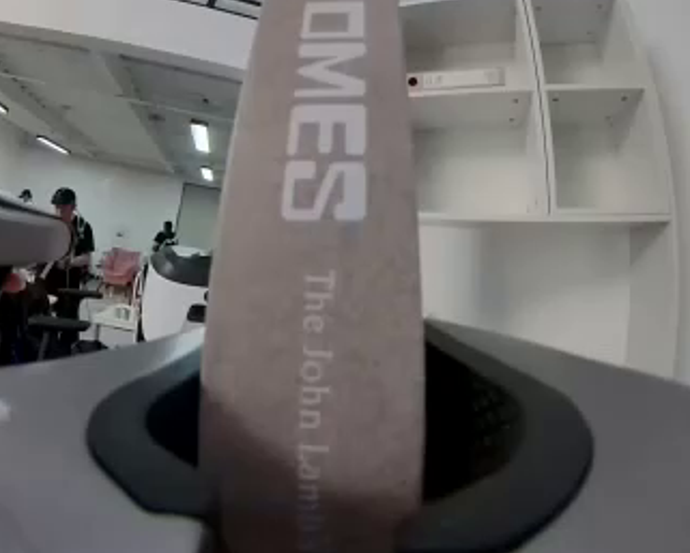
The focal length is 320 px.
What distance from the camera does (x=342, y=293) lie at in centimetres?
7.4

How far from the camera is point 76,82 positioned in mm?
2357

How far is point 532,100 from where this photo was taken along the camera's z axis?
640 millimetres

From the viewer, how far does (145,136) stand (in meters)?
3.712

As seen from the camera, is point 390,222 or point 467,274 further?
point 467,274

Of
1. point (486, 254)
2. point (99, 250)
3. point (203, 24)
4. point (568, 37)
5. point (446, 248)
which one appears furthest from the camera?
point (99, 250)

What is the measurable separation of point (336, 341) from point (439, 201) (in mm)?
964

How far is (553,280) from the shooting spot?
988 millimetres

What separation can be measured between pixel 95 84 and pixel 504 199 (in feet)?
12.083

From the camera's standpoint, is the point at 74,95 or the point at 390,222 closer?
the point at 390,222

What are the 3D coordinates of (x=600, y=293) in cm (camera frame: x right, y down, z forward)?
(74.3, 9.8, 84.8)

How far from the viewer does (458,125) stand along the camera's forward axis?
880 mm

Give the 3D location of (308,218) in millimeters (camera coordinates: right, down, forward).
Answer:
(-9, -14, 77)

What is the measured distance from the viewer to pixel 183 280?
4.180 ft

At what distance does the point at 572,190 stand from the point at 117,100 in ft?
12.864

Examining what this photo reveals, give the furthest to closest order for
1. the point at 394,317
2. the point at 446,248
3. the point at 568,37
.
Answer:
the point at 446,248 → the point at 568,37 → the point at 394,317

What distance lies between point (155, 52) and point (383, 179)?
8.575ft

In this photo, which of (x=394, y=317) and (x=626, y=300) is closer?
(x=394, y=317)

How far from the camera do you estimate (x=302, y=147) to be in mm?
80

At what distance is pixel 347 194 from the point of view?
0.259ft

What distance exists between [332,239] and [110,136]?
5592mm

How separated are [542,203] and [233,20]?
2382 mm

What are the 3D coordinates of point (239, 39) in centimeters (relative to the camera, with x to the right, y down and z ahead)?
(-78.6, -164.8, 183.7)
